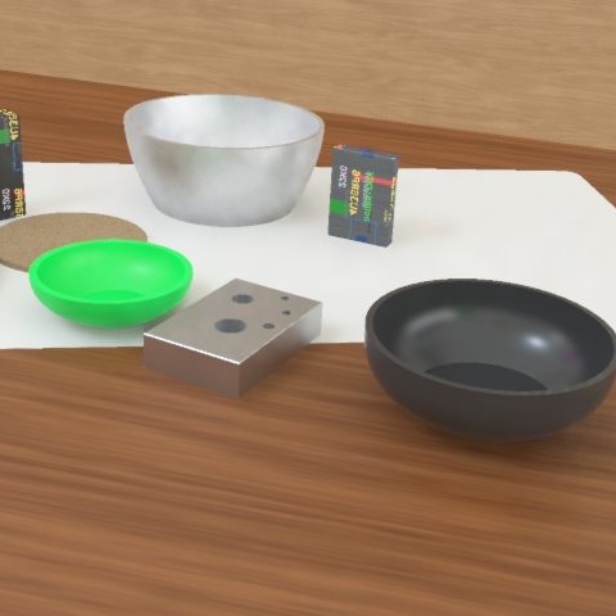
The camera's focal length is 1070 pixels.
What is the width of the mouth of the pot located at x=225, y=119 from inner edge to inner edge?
14.0 cm.
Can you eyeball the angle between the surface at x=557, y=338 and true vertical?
26°.
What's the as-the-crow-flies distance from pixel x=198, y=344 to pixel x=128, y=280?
12.2 cm.
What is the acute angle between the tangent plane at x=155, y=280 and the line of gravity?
49°.
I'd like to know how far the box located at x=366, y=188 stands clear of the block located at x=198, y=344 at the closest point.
14.3 cm.
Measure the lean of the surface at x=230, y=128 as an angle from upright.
15°.
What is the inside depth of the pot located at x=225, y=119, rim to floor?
5.7 cm.
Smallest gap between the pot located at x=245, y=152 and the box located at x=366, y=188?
2.3 cm.
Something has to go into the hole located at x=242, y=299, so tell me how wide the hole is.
1.3 cm.
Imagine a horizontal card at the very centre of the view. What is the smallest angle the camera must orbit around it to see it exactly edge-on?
25°.
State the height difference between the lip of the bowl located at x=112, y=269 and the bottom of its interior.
2.4 cm.
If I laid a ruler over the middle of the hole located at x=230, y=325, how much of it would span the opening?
1.8 cm.
